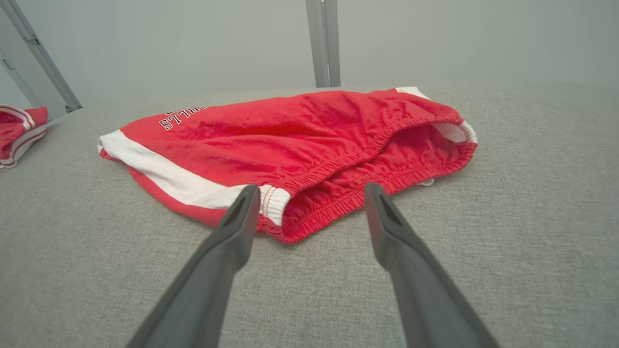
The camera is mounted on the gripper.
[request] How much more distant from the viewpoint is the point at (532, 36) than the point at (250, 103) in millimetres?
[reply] by 261 mm
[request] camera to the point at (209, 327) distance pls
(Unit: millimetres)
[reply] 62 mm from the camera.
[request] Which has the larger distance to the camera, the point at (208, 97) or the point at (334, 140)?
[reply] I think the point at (208, 97).
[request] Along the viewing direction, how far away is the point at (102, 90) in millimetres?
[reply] I'd estimate 928 mm.
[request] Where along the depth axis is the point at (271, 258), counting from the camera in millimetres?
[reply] Around 188 mm.
